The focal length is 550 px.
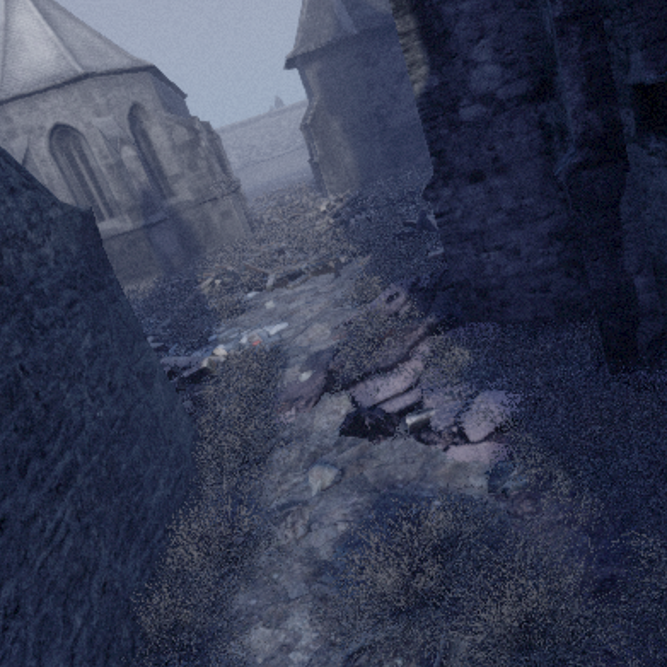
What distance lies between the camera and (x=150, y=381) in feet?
20.4

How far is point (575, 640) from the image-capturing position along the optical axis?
128 inches

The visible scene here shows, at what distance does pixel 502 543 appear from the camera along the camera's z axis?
378 cm

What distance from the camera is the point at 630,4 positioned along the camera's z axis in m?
3.47

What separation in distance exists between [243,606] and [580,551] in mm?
2568

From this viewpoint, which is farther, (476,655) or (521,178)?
(521,178)

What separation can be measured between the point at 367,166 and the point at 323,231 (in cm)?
993

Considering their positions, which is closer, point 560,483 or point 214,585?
point 560,483

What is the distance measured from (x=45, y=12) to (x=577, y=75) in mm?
21607

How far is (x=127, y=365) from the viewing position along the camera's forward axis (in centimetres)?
583

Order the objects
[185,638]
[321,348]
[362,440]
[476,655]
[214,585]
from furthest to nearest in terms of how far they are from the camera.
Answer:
[321,348]
[362,440]
[214,585]
[185,638]
[476,655]

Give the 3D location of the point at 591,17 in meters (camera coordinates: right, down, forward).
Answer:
(2.06, -2.53, 3.84)

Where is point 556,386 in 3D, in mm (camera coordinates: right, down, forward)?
(2054, 467, 4875)

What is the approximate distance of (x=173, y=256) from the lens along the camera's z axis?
19759 mm

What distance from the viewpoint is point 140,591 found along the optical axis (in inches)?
186

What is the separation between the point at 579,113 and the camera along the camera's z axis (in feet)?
13.8

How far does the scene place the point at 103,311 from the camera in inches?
226

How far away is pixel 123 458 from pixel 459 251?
13.2 ft

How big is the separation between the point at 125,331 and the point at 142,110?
1715 cm

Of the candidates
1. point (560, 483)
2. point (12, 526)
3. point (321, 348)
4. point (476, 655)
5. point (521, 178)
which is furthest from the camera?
point (321, 348)

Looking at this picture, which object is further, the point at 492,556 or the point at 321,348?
the point at 321,348

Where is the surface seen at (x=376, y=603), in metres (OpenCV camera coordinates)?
(0.31, 1.71, 3.83)

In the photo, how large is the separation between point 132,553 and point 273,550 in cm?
111
